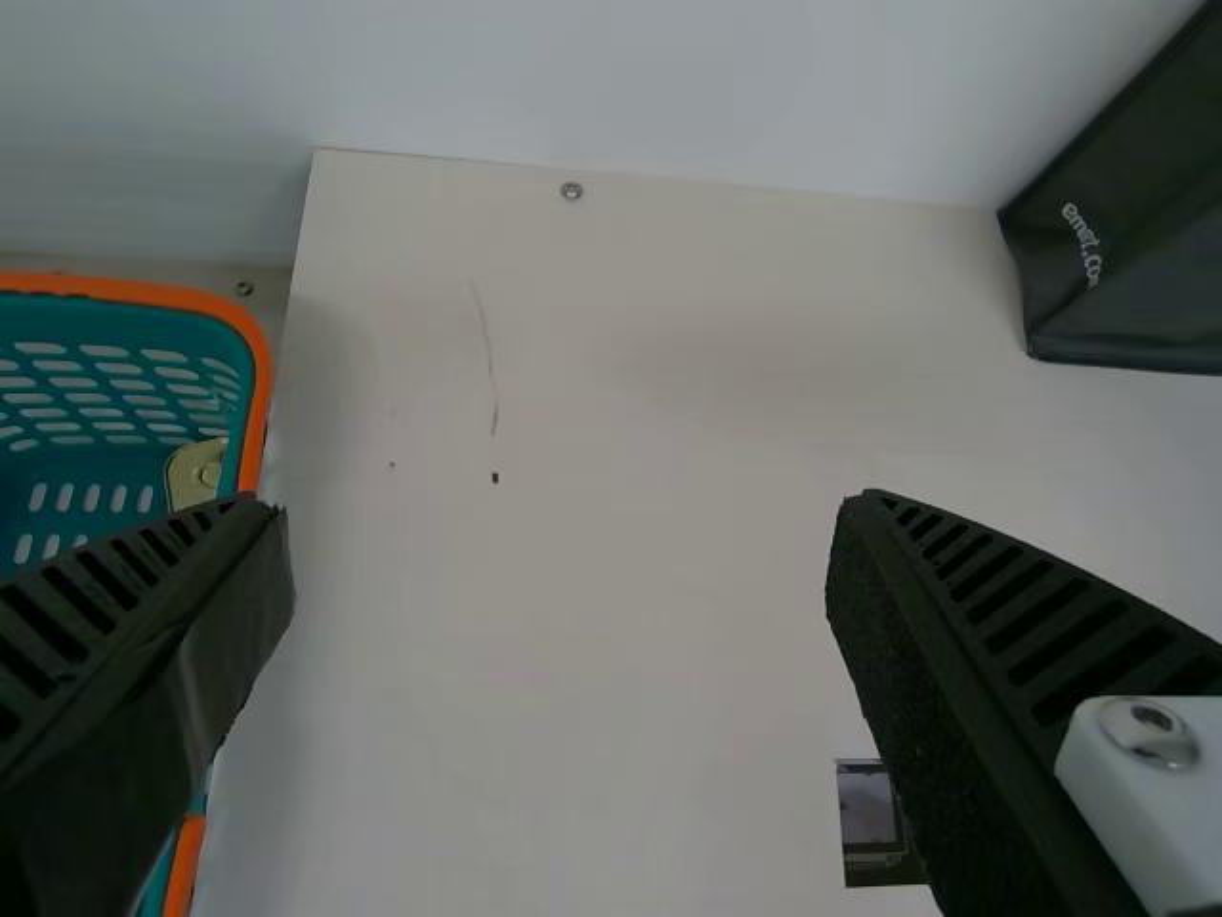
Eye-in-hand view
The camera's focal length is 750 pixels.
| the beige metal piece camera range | 49.7 cm |
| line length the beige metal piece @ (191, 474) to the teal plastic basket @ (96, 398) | 7.3 cm |
